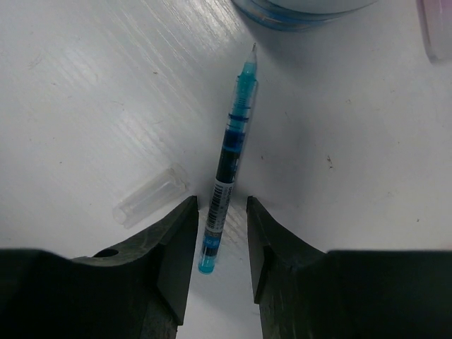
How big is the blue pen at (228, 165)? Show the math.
True size ≈ 12.6 cm
Opposite edges: (204, 274), (255, 46)
Size in the image = √((255 − 204)² + (274 − 46)²) = 234 px
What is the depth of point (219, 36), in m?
0.12
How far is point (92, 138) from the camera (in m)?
0.14
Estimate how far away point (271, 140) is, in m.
0.14
